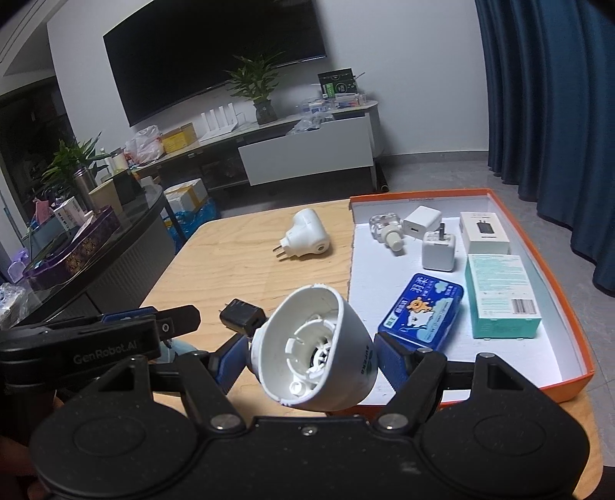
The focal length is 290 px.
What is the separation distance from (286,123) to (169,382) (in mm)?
1365

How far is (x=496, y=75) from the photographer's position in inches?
37.83

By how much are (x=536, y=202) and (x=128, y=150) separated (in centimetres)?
222.7

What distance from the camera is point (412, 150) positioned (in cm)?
158.2

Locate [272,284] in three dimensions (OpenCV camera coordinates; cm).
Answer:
(-5.1, 1.8, 39.0)

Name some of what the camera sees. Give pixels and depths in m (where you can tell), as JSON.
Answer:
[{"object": "white cube charger", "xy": [438, 250], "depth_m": 0.312}, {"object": "white cone-shaped shell", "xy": [319, 354]}, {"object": "clear glass bottle", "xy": [386, 231]}, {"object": "orange-rimmed white tray", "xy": [550, 279], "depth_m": 0.218}, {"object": "teal box", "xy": [502, 294], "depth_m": 0.238}, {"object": "smaller white adapter", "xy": [421, 223], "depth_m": 0.374}]

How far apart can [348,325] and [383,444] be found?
0.054 meters

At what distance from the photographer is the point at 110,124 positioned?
1558 millimetres

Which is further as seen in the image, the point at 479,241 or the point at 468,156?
the point at 468,156

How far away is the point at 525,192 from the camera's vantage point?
1060 millimetres

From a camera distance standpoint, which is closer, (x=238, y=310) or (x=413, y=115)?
(x=238, y=310)

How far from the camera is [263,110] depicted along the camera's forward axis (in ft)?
4.301

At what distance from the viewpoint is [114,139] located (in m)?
1.637

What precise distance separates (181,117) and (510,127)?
6.279 ft

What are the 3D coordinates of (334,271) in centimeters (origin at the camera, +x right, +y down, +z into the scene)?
(3.2, 0.1, 38.1)

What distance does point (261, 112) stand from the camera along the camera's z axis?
1.318m

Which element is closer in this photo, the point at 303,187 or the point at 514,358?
the point at 514,358

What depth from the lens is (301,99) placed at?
145.4 cm
